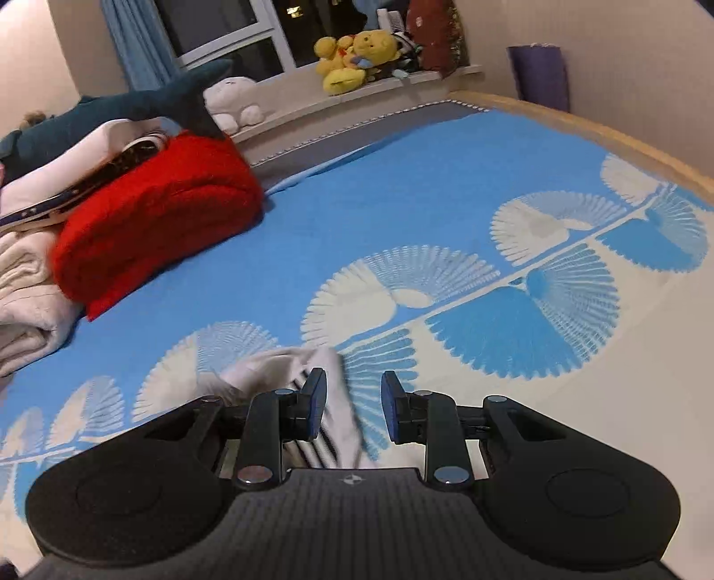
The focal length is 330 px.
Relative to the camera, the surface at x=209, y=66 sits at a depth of 22.8 in.
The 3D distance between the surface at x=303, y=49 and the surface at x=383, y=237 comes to 67.8 in.
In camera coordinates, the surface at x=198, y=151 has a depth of 26.2 in.
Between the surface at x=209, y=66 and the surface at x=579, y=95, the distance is 43.8 in.
